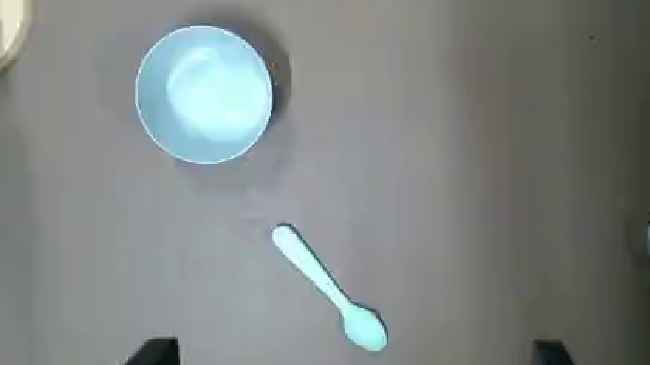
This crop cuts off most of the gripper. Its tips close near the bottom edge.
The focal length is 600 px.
In the gripper's forward direction, the gap from the tips to the spoon measures 41.7 cm.
Centering the tool tip on the spoon calls for a sideways translation of 5.8 cm left.
